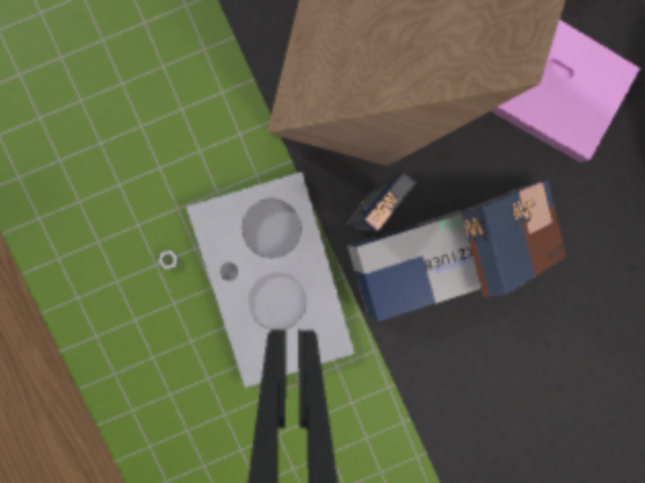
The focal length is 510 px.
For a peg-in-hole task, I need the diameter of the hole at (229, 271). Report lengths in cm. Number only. 1.1
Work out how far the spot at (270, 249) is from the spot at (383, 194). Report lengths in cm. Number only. 7.9
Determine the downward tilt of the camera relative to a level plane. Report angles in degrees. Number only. 83
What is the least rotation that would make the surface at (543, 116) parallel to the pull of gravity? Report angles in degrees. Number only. 89
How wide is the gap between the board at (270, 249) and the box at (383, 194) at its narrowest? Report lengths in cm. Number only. 1.8
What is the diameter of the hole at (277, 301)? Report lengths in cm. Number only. 3.4
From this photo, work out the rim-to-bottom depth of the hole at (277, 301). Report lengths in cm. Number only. 0.4
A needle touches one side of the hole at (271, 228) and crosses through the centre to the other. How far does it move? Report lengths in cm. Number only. 3.4
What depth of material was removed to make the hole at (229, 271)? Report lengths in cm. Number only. 0.7
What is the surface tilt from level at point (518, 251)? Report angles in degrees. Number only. 35
